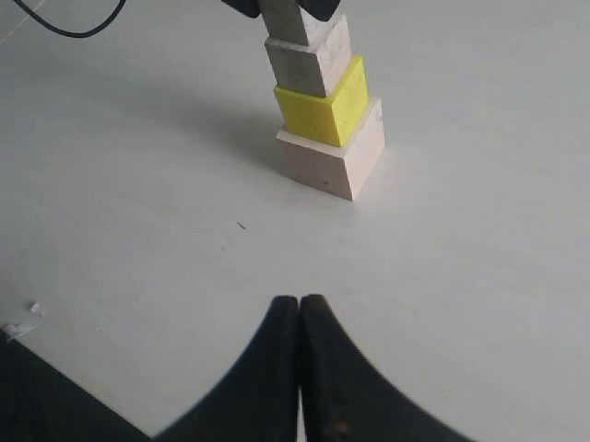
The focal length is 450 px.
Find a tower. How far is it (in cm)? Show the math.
Location: (332, 157)
Edge pixels: (278, 103), (368, 91)
Apparent span = √((368 - 278)² + (103 - 91)²) = 91 px
Actual span ≈ 8.7 cm
Depth = focal length · actual span / apparent span = 450 · 8.7 / 91 = 43.0 cm
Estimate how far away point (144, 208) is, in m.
0.552
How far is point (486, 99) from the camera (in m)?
0.521
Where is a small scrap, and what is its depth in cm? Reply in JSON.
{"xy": [23, 322], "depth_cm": 50.7}
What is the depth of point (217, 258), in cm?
49.3
